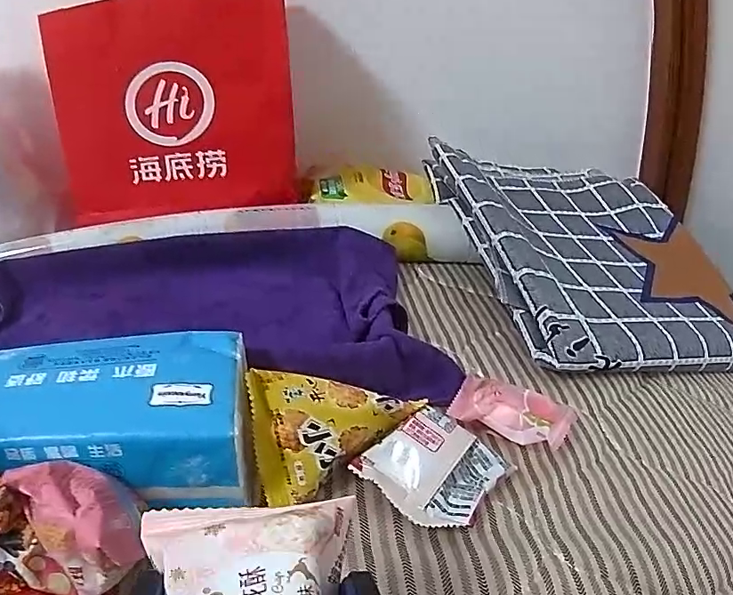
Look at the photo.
is pixel (656,198) more distant from the lens than pixel (146,422)
Return a boolean. Answer: True
How far does pixel (222,528) lie from the point of view of this shot in cm? Answer: 11.1 cm
distance camera pixel (623,470)
In cm, please. Answer: 28.7 cm
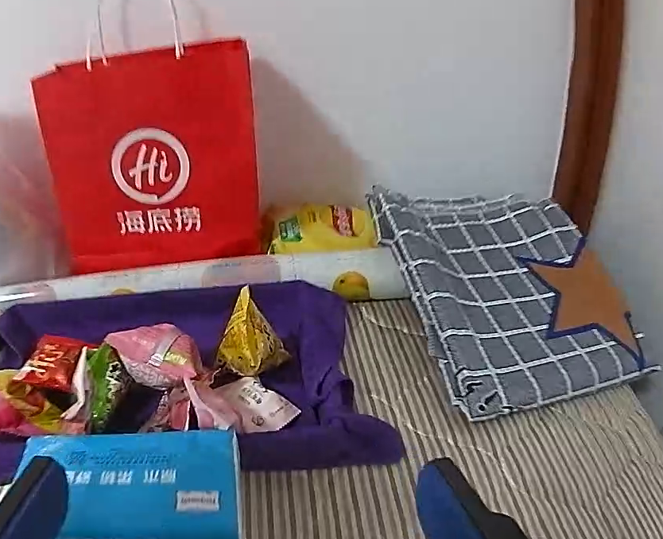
is pixel (572,269) more distant from the lens than pixel (319,512)
Return a boolean. Answer: True
How far does pixel (284,163) lie from the point of view of this shot in cm? Answer: 63.2 cm
distance camera pixel (541,465)
In cm, please. Answer: 36.4 cm
